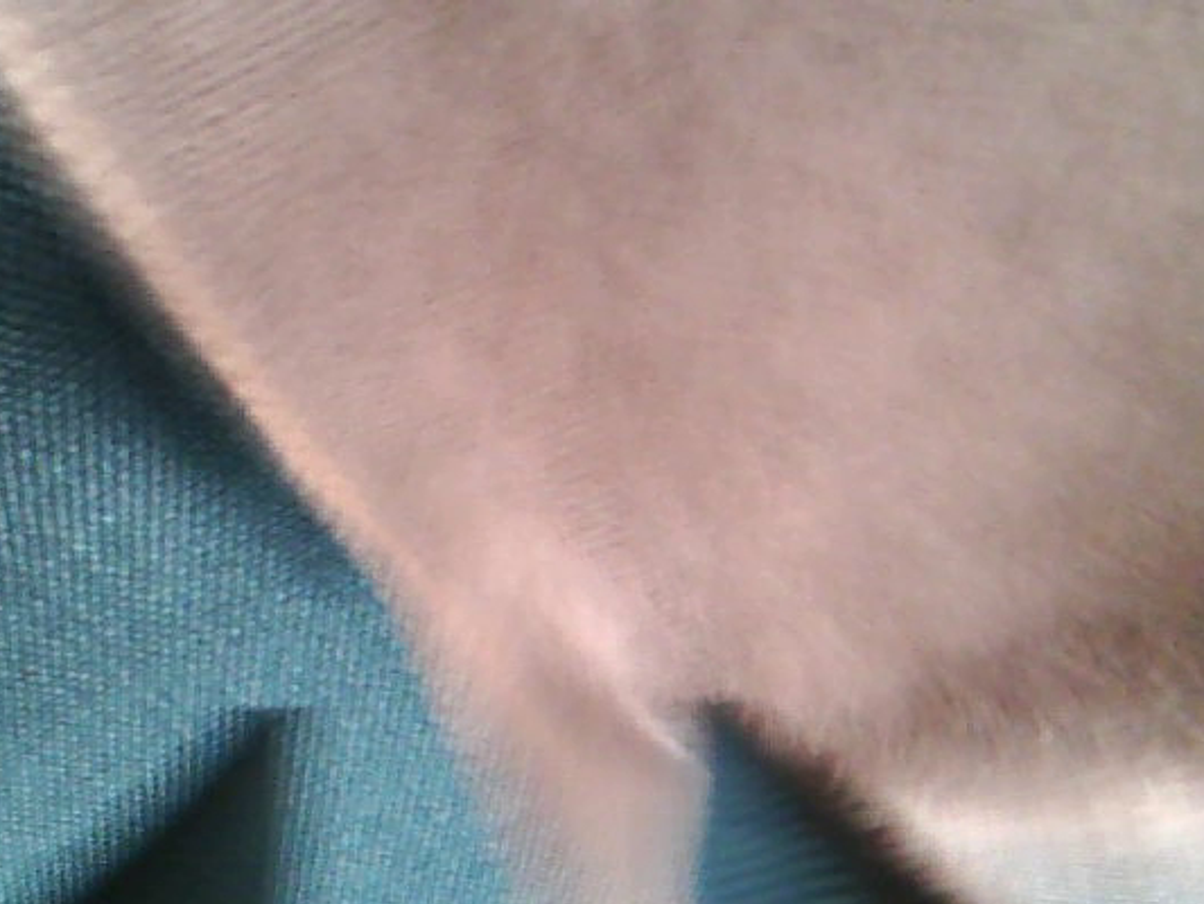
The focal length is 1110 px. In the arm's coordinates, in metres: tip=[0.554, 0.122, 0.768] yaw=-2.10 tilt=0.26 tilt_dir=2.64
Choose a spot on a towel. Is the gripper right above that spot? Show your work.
Towel: pixel (674, 333)
Spot straight below the gripper: (482, 588)
Error right in the image ≈ 0.020 m
Error up in the image ≈ 0.036 m
Image right, in the arm's axes = (cos(yaw), sin(yaw)) = (cos(-2.10), sin(-2.10)) = (-0.505, -0.863)
Image up, in the arm's axes = (-sin(yaw), cos(yaw)) = (0.863, -0.505)
Move = error right × image right + error up × image up = 0.020 × (-0.505, -0.863) + 0.036 × (0.863, -0.505) = (0.021, -0.035) m
New position = tip + move = (0.554, 0.122) + (0.021, -0.035) = (0.575, 0.087) m
Distance to move = √(0.021² + (-0.035)²) = 0.041 m
Lined up (within 0.02 m)? 0.041 ≥ 0.02, so no
